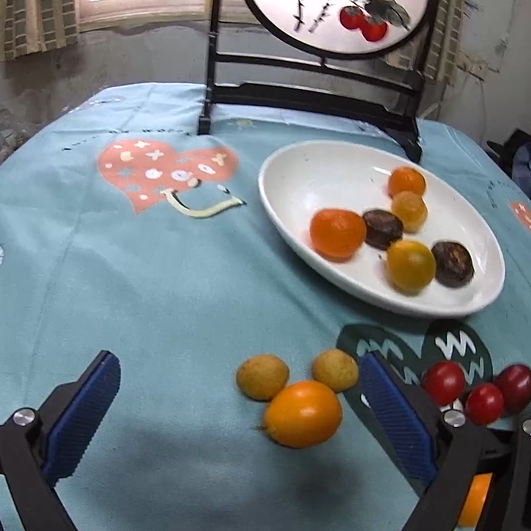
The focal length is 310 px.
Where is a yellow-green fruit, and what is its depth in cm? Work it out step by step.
Pixel: (262, 377)
Endpoints: (244, 393), (280, 358)
Span in the image = √((280 - 244)² + (393 - 358)²) = 50 px
Physical span ≈ 2.7 cm
Distance = focal length · physical span / span in the image = 310 · 2.7 / 50 = 16.7 cm
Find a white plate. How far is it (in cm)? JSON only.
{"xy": [313, 176], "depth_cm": 32.6}
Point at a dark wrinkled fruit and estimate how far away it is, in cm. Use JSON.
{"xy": [454, 260], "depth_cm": 21.7}
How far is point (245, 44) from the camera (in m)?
0.858
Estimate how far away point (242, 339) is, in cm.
19.0
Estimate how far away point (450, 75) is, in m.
0.724
